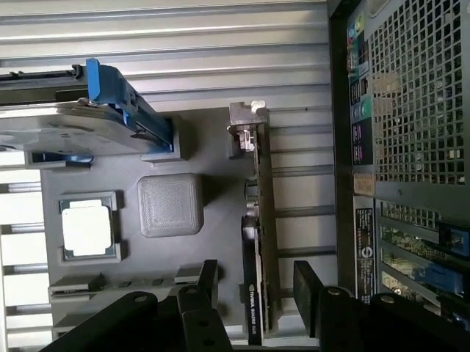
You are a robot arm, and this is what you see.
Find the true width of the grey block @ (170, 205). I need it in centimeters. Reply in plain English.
2.9 cm, roughly.
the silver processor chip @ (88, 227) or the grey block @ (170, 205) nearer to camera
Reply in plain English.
It looks like the grey block is nearer.
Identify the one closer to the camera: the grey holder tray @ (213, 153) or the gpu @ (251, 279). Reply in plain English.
It's the gpu.
